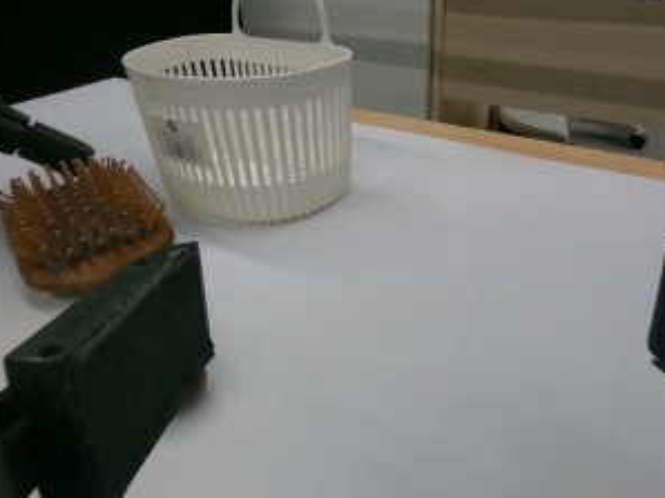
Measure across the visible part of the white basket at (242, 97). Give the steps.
Physical span ~ 14.6 cm
Edges: (155, 152), (350, 54)
Span in the image = sqrt((350 - 155)**2 + (152 - 54)**2) = 218 px
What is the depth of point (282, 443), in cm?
19.0
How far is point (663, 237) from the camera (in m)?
0.314
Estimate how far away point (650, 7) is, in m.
1.178
